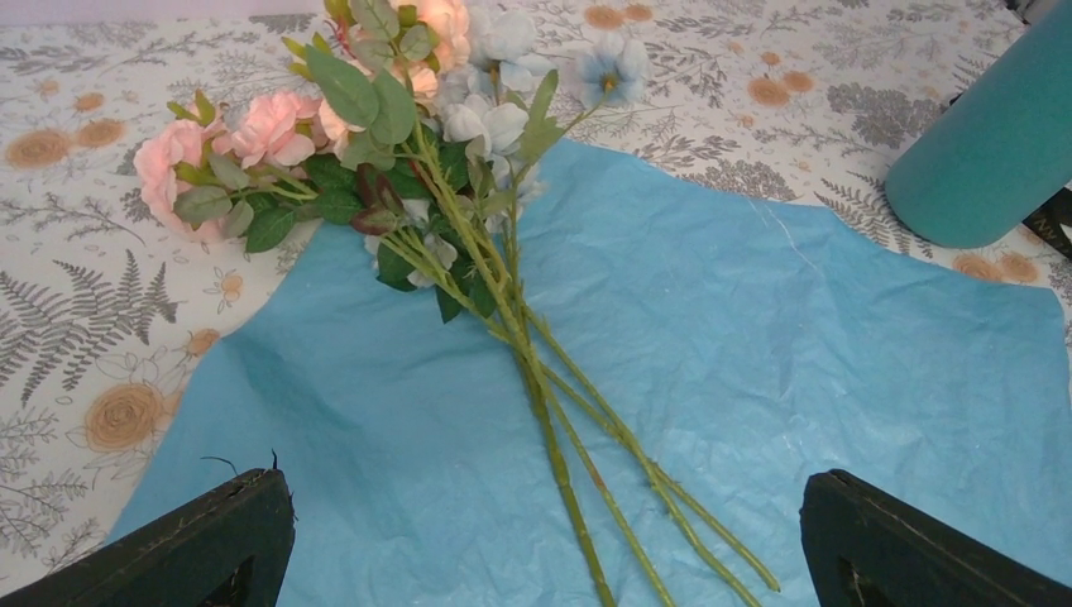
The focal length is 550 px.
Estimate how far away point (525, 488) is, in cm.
31.3
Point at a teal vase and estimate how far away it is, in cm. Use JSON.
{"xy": [984, 167], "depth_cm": 38.0}
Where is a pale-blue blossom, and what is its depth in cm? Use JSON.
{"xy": [612, 66], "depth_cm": 44.0}
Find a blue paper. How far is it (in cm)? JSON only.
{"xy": [794, 354], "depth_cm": 37.1}
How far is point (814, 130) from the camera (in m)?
0.498
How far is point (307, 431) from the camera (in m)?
0.302
